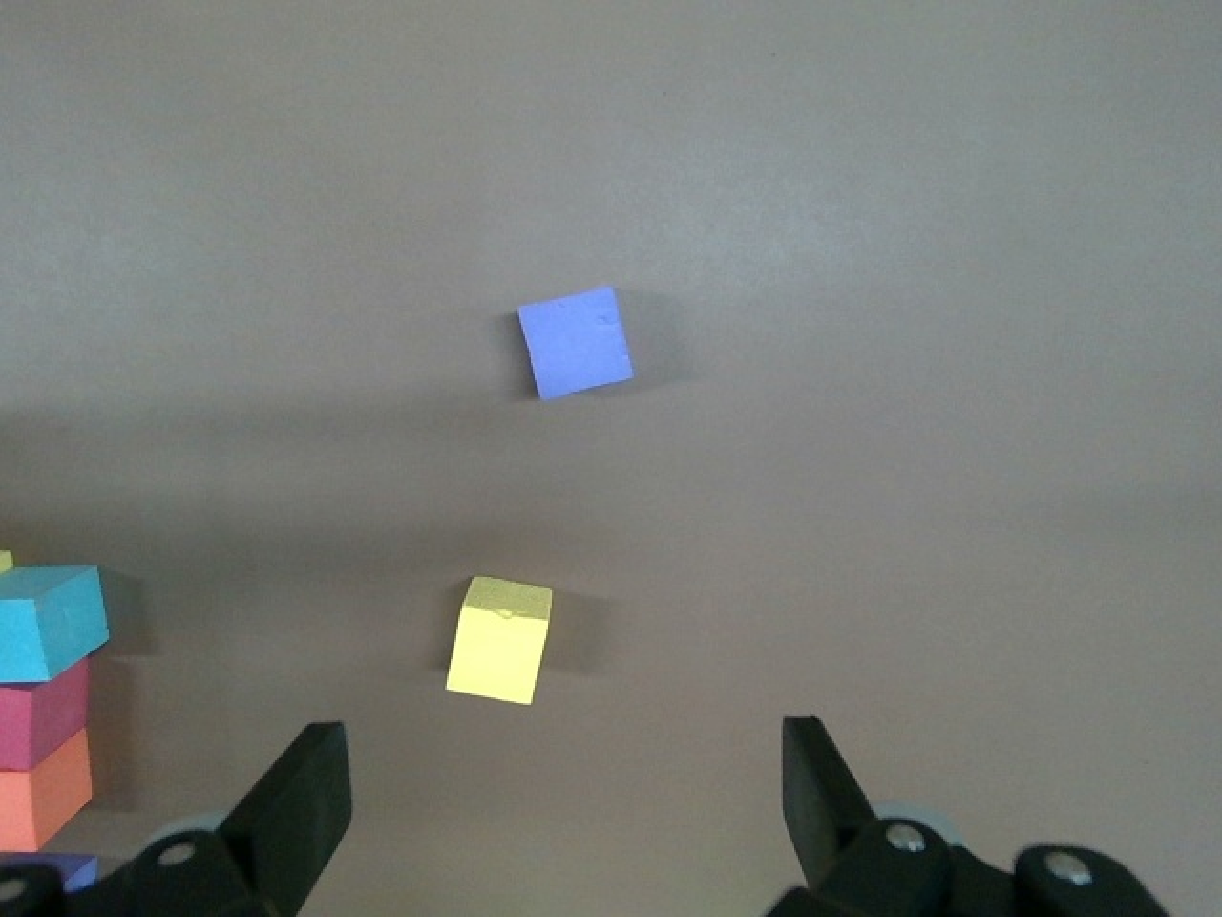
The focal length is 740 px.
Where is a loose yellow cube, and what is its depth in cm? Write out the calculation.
Location: (499, 642)
Opposite edges: (489, 697), (511, 580)
Span in pixels = sqrt((511 - 489)^2 + (697 - 580)^2) = 119 px
Physical span ≈ 8.1 cm
Distance = focal length * physical span / span in pixels = 740 * 8.1 / 119 = 50.4 cm
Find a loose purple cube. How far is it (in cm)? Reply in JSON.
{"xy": [575, 342], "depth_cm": 45.3}
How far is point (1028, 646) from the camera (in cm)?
56.5
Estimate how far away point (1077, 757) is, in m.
0.585
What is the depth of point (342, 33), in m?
0.467
